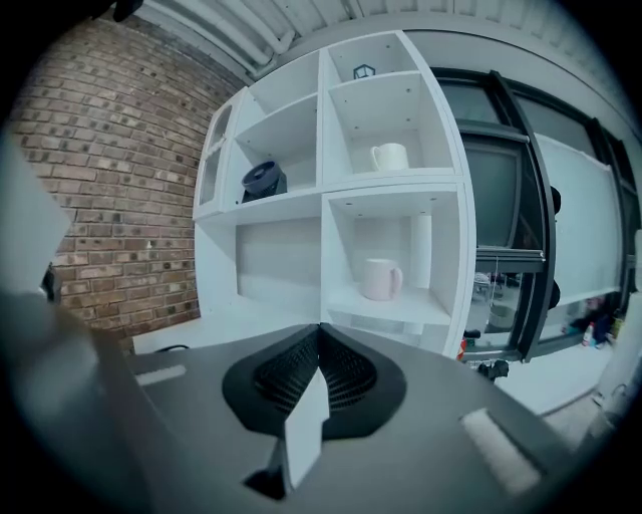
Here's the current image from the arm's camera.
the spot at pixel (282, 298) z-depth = 29.0 in
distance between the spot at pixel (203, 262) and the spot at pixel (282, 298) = 17.8 in
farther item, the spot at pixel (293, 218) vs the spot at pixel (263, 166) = The spot at pixel (293, 218)
